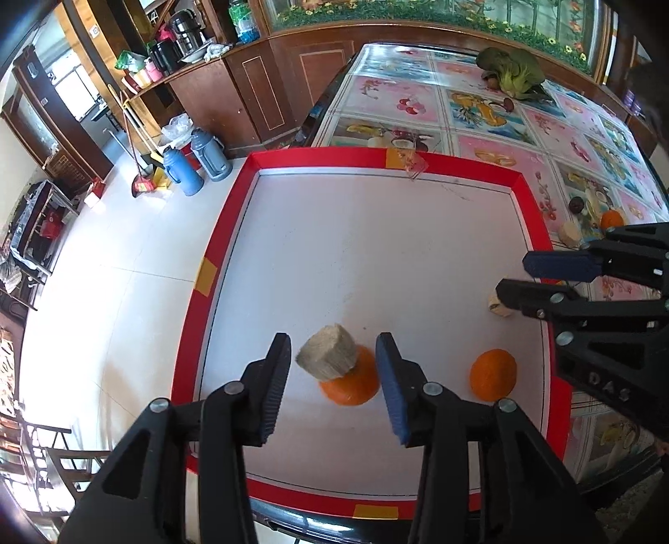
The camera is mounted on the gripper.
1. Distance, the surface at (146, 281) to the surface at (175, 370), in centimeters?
Roughly 141 cm.
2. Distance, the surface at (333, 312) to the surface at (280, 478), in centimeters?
Roughly 12 cm.
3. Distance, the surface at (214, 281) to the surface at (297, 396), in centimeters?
Roughly 10 cm.
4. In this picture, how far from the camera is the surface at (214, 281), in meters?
The camera is 0.18 m from the surface at (214, 281).
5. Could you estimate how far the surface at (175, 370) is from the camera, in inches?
Maybe 5 in.
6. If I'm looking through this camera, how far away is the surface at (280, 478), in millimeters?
Somewhere near 127 mm.
